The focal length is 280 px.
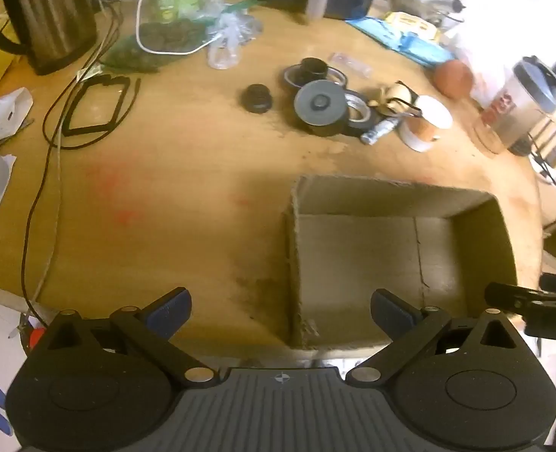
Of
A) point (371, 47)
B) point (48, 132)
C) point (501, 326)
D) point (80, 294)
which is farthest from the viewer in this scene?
point (371, 47)

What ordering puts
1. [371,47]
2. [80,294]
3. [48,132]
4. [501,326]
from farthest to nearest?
1. [371,47]
2. [48,132]
3. [80,294]
4. [501,326]

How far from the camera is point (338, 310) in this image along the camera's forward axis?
254mm

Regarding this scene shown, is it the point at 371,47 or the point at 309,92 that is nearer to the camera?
the point at 309,92

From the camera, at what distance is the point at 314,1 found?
1.221ft

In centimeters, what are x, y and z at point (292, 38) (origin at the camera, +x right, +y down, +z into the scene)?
(2.5, -32.8, 41.6)

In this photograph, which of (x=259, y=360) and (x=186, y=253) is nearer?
(x=259, y=360)

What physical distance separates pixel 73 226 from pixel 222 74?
28.0 centimetres

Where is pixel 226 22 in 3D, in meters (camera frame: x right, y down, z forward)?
(-0.086, -0.331, 0.368)

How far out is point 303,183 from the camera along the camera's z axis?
22.5 centimetres

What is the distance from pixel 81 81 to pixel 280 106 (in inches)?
11.84

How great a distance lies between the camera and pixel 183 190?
28.4 centimetres

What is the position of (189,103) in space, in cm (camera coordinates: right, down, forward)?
(-11.5, -15.8, 32.9)

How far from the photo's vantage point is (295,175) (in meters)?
0.308

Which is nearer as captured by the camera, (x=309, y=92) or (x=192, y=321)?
(x=192, y=321)

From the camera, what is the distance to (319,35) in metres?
0.431

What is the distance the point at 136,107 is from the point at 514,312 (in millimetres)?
451

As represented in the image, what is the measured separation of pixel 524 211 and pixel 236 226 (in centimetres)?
47.9

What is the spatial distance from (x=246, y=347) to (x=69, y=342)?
18.3 centimetres

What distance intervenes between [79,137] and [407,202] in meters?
0.404

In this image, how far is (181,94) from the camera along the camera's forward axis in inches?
13.14

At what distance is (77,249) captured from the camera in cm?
24.4

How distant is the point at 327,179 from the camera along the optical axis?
0.224 meters
